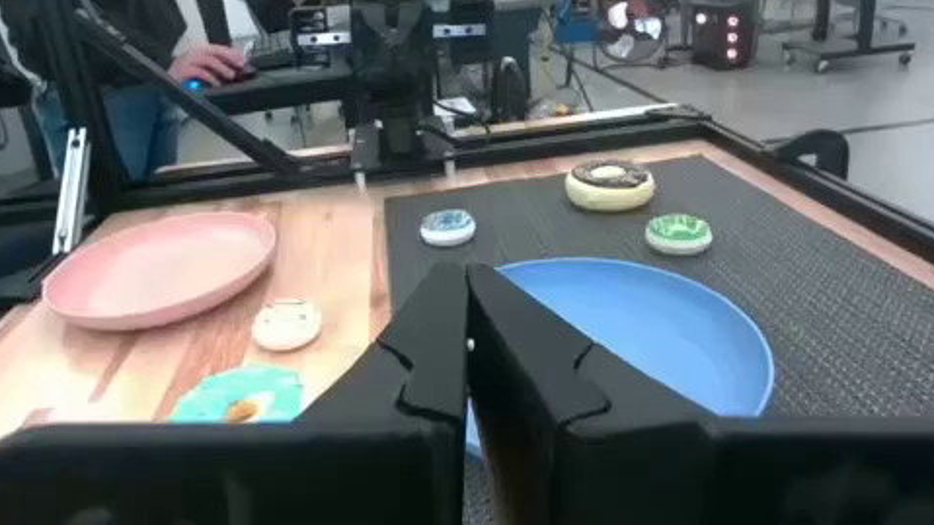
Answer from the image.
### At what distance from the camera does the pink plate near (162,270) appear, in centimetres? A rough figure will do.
About 58cm.

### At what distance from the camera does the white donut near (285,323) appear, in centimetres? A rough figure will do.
About 45cm.

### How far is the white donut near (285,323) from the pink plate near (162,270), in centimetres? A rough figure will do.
About 18cm.

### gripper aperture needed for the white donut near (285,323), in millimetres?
About 47mm.

